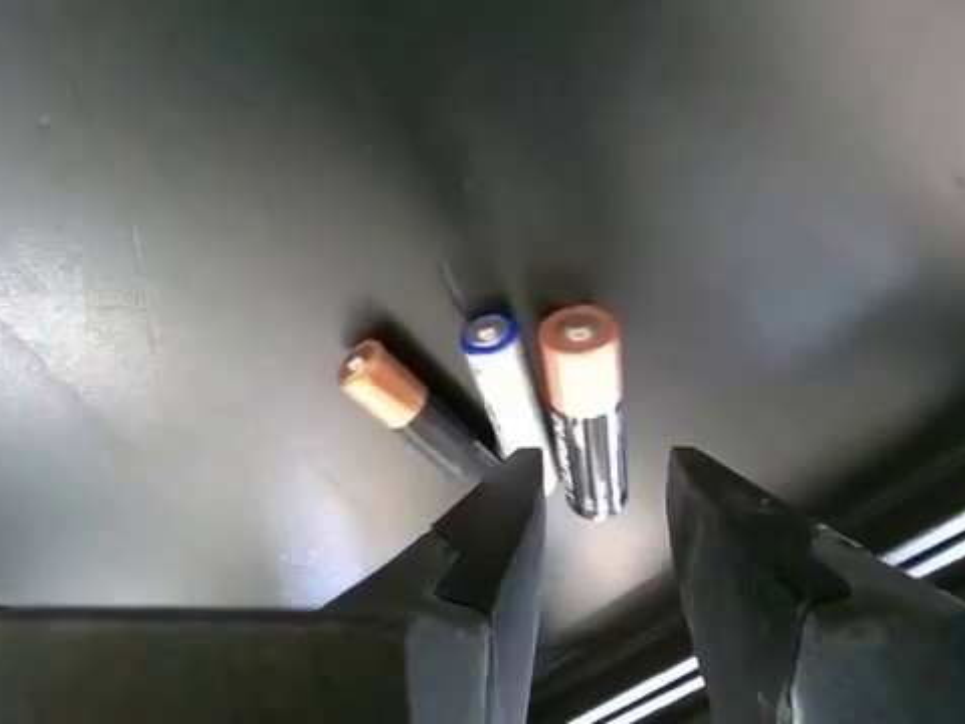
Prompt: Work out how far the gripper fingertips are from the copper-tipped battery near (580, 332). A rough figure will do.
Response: Roughly 1 inch.

